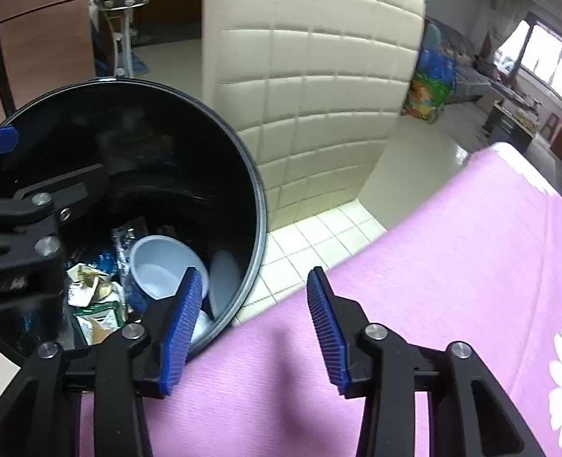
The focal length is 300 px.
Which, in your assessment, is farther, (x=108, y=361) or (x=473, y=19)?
(x=473, y=19)

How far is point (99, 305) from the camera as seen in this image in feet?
0.855

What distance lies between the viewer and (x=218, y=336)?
151mm

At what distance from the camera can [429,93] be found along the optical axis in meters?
2.128

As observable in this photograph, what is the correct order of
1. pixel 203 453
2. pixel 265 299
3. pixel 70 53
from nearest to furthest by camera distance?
pixel 203 453 → pixel 265 299 → pixel 70 53

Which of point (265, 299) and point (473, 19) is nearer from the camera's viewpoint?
point (265, 299)

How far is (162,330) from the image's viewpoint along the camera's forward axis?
0.255ft

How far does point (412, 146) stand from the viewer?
2.029 metres

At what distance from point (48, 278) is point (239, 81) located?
0.980 feet

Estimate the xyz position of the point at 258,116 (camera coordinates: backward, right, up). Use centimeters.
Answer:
(-35.6, -2.8, 14.2)

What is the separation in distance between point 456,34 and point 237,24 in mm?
5066

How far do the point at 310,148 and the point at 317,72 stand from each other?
5.24 inches

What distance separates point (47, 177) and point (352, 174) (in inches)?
21.46

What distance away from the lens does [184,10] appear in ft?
9.916

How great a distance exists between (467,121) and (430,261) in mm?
3553

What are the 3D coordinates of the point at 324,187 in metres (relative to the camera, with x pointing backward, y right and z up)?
(-0.588, 0.087, 0.081)

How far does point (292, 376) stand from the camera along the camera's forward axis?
0.138 m

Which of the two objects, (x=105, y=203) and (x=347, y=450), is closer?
(x=347, y=450)

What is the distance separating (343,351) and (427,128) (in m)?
2.767

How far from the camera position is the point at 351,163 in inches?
22.62

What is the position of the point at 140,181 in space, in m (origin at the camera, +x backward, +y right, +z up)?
(-0.293, -0.152, 0.050)

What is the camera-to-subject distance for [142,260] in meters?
0.282

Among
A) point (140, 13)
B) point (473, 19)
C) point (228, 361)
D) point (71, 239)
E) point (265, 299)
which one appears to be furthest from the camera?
point (473, 19)
